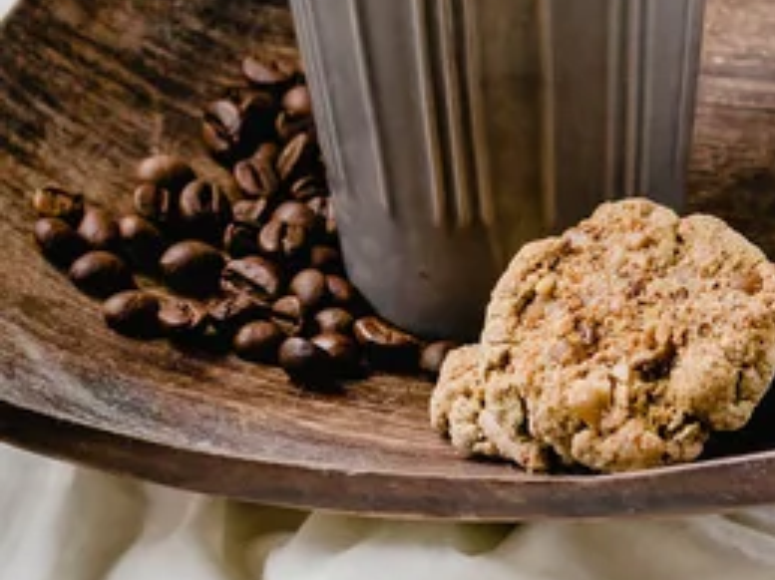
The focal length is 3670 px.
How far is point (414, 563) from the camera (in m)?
0.605
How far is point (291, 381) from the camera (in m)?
0.626
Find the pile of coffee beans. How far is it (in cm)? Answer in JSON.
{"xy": [234, 246], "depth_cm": 66.1}
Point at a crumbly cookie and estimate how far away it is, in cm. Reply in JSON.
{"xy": [620, 345], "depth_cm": 59.5}
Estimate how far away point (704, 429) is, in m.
0.588
